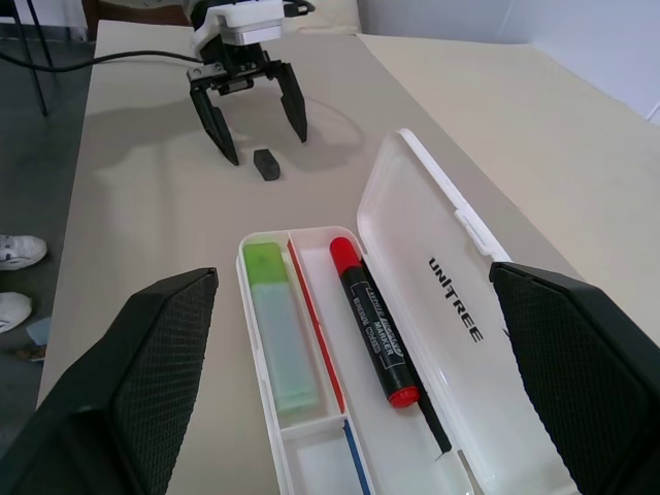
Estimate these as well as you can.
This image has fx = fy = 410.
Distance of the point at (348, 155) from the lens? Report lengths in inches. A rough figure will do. Close to 16 in.
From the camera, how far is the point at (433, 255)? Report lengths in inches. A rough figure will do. I'd say 9 in.
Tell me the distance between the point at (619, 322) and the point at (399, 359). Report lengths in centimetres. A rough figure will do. Around 18 cm, point to point.
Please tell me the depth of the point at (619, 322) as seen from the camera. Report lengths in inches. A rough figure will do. About 3 in.
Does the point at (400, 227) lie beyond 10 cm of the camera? yes
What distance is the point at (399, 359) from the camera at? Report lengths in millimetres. I'd say 234 mm.
